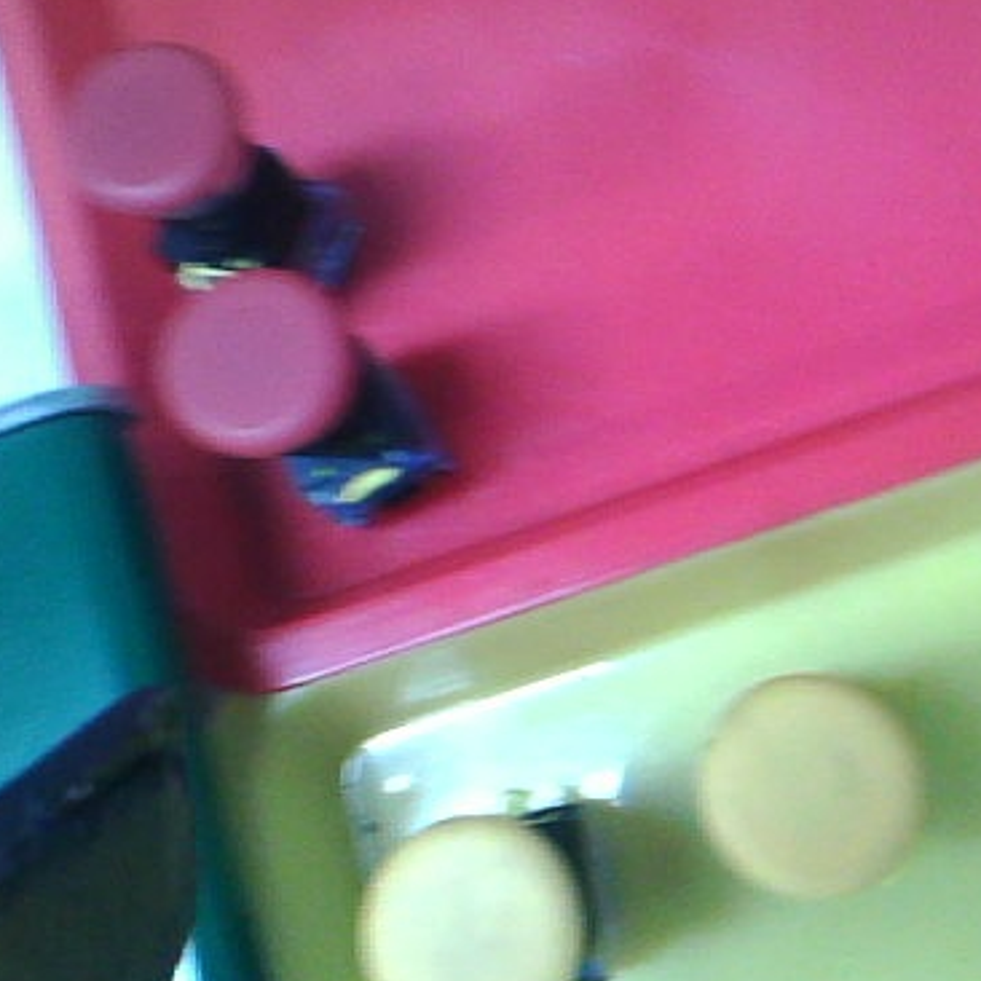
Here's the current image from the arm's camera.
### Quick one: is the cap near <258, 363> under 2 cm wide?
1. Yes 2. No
2

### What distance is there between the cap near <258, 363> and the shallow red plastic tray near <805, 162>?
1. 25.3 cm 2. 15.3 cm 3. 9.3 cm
2

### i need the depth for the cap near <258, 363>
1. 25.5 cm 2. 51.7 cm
1

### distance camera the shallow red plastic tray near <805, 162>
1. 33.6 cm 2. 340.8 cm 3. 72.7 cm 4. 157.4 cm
1

